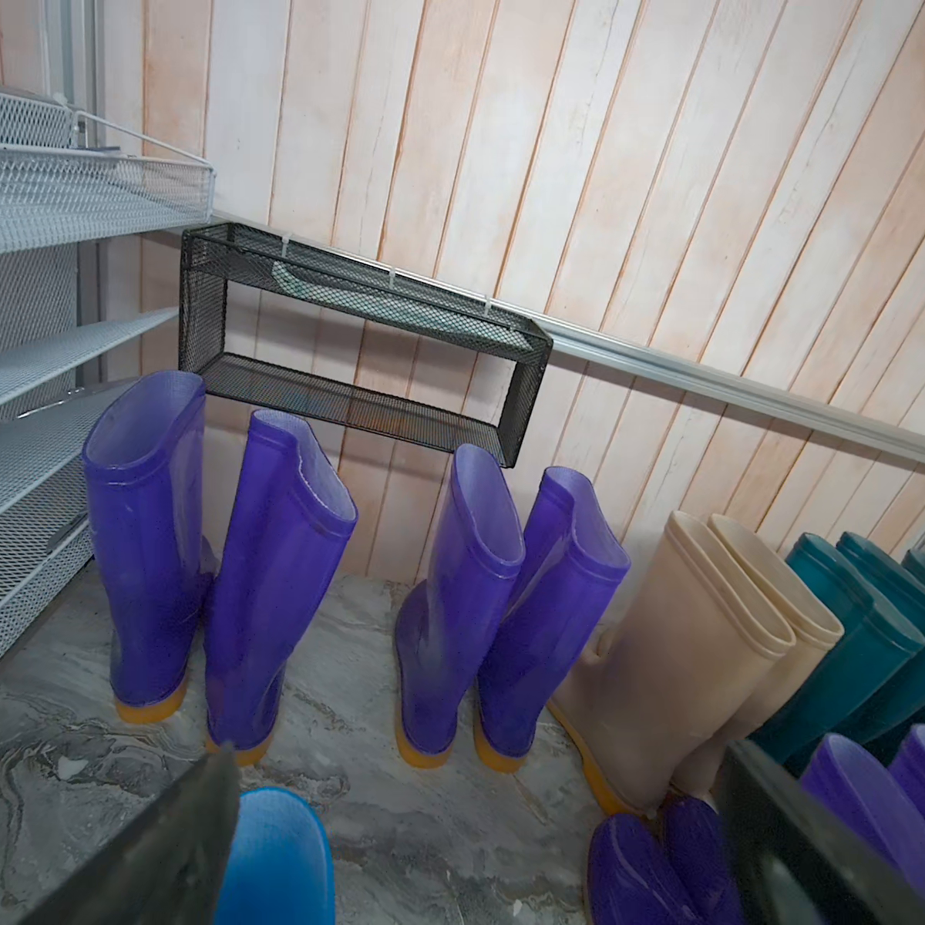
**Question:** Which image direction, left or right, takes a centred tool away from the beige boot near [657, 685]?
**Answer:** left

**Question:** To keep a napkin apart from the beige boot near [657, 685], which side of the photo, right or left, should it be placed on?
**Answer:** left

